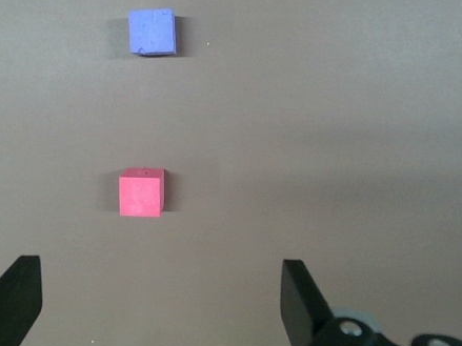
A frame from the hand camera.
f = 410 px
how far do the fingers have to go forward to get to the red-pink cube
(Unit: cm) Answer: Approximately 42.5cm
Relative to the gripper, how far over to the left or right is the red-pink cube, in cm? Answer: 5.9cm left
